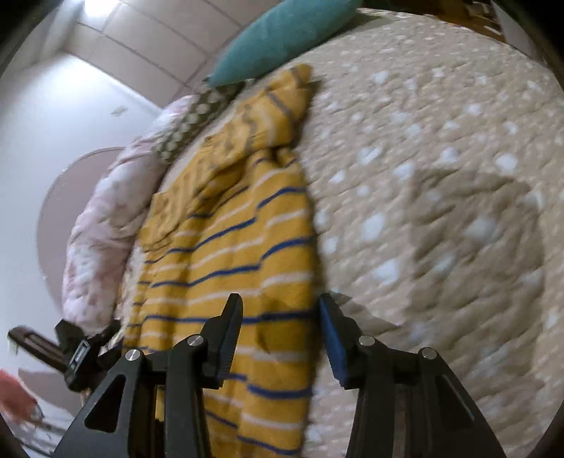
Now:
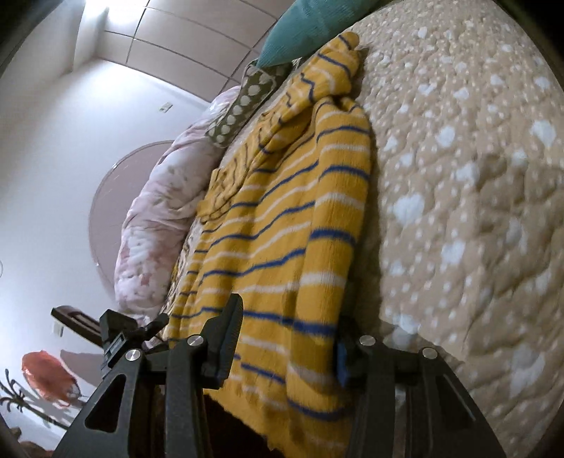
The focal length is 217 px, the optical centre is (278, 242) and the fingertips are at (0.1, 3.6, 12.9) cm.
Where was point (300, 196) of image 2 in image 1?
[232, 256]
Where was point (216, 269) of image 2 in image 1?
[158, 313]
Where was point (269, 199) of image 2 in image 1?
[203, 250]
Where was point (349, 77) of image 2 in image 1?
[292, 123]
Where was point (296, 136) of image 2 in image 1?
[232, 182]
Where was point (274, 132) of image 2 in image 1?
[210, 179]
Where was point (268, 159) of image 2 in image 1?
[204, 204]
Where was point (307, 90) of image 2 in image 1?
[246, 136]
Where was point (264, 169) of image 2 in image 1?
[201, 214]
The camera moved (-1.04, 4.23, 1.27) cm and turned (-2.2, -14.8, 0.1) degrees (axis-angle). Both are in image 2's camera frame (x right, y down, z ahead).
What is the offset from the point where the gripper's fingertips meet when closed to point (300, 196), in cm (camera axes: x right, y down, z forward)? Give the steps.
Same point in image 1: (232, 256)
Lens distortion: small
Without the rotation = (232, 256) rotated by (2.2, 14.8, -0.1) degrees = (289, 247)
Disparity in y = 247 - 196 = 51 px
Pixels from centre = 247 - 242 = 5 px
Depth = (focal length * move down - pixels from centre * move ahead) / disparity = (217 * 4.23 - 5 * 1.27) / 51 = (917.91 - 6.35) / 51 = 911.56 / 51 = 17.9 cm
Right of the camera = (x - centre x) * depth / focal length = (300 - 278) * 17.9 / 217 = 1.8 cm
Down from the camera = (y - centre y) * depth / focal length = (196 - 242) * 17.9 / 217 = -3.8 cm
Offset = (right, down, depth) - fingertips = (1.8, -3.8, 17.9) - (0.1, 3.6, 12.9) = (1.7, -7.4, 5.0) cm
Between the fingers? no
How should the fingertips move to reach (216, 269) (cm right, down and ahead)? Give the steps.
Same point in image 1: (158, 313)
Lens distortion: too large to triangulate
Estimated depth ~ 21.6 cm
Right of the camera ~ -6.4 cm
Down from the camera ~ 2.8 cm
Offset = (right, down, depth) - fingertips = (-6.4, 2.8, 21.6) - (0.1, 3.6, 12.9) = (-6.5, -0.8, 8.7) cm
Between the fingers? no
